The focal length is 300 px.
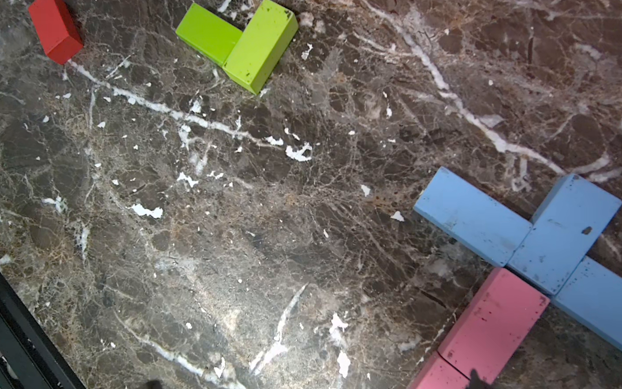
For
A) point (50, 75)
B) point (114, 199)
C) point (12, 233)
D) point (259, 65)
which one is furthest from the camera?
point (50, 75)

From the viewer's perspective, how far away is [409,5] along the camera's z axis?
0.753 ft

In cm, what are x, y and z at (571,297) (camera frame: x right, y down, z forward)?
(14.3, 5.3, 15.8)

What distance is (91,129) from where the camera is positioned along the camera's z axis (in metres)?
0.281

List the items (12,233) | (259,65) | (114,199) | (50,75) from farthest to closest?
(50,75) → (12,233) → (114,199) → (259,65)

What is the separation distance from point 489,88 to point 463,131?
3.2cm

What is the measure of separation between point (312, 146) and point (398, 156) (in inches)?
2.45

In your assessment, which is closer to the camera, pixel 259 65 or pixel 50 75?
pixel 259 65

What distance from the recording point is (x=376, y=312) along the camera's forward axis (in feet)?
0.631

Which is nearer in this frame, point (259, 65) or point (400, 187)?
point (400, 187)

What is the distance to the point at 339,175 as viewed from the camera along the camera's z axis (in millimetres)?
217

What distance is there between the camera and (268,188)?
0.228m

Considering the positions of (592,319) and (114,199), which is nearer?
(592,319)

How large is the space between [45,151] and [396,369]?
0.358 meters

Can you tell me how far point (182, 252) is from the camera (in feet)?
0.770

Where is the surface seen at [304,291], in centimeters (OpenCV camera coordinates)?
(-0.5, 6.5, 20.6)

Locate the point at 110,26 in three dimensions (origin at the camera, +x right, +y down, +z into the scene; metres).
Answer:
(-0.190, -0.147, 0.298)

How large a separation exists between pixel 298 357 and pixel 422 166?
0.490 ft

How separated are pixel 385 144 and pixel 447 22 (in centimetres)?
9.1

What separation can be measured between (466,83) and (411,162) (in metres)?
0.062

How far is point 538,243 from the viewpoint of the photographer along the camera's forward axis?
16.7 centimetres

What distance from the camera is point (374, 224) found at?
204mm

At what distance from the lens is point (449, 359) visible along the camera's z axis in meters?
0.164
